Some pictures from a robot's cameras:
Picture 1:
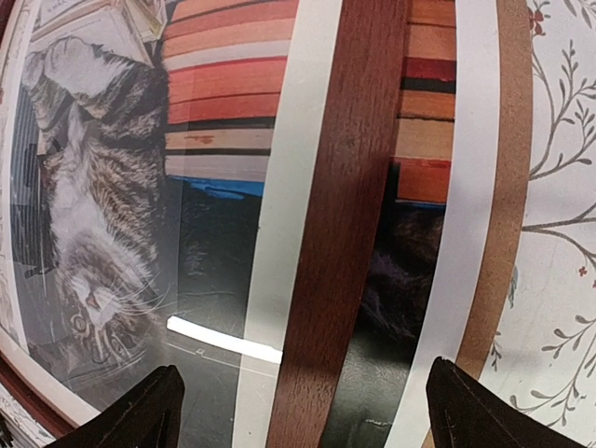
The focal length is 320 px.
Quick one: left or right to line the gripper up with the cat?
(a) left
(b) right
(a)

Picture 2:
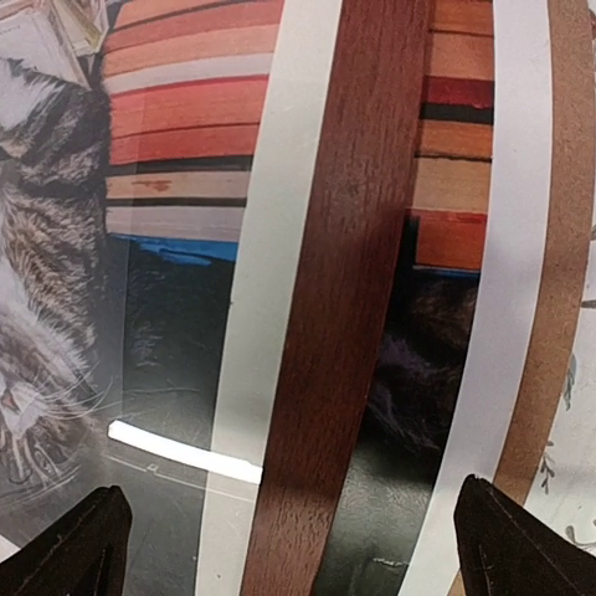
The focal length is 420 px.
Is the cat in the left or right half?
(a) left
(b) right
(a)

